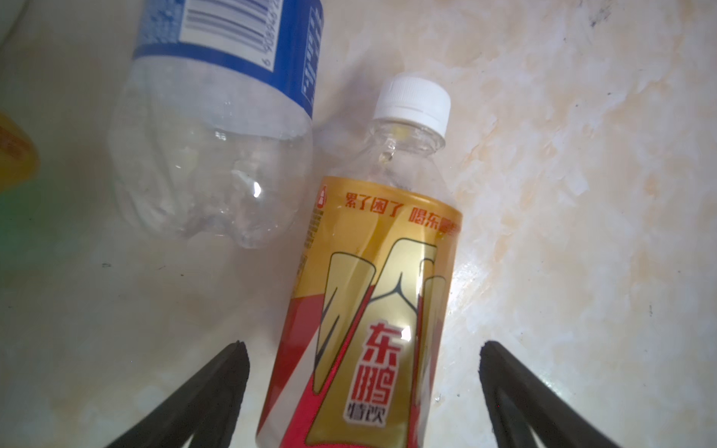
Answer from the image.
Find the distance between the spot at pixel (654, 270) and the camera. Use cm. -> 16.3 centimetres
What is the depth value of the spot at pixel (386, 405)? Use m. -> 0.078 metres
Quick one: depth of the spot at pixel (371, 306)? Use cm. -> 7.7 centimetres
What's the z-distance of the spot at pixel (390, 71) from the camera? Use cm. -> 13.1 centimetres
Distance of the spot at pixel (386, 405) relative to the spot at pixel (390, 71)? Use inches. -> 5.4 inches
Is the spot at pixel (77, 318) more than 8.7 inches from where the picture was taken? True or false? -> false
